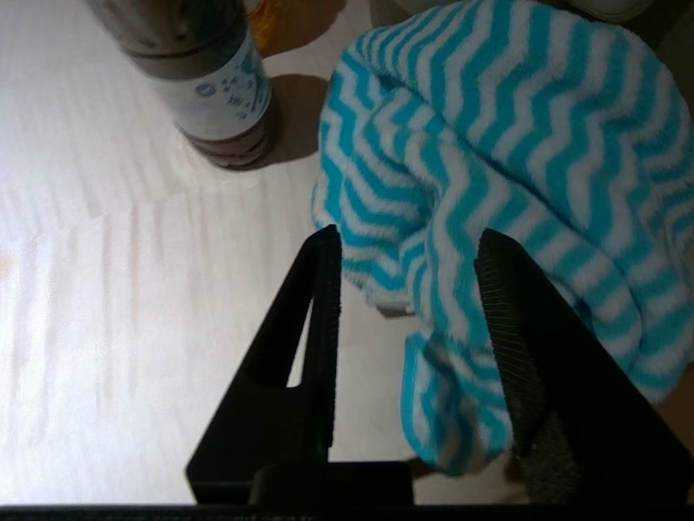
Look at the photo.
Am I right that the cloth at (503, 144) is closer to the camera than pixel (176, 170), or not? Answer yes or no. yes
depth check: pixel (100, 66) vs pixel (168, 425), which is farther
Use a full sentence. Between pixel (100, 66) and pixel (168, 425), the one lying at greater depth is pixel (100, 66).
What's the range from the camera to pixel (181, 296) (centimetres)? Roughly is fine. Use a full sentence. The distance from the camera to pixel (181, 296) comes out to 30 cm.
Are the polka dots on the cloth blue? It has zigzag stripes, not polka dots
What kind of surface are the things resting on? A pale, wood-grain surface
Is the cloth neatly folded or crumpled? The cloth is crumpled in a loose heap.
